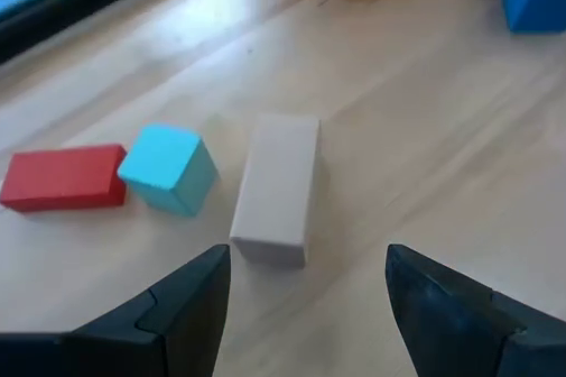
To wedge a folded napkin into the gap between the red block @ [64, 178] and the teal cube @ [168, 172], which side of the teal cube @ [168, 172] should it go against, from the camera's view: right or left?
left
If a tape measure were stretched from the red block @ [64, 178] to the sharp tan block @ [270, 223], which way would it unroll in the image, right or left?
right
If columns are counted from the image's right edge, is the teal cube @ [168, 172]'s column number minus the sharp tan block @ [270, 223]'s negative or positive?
positive
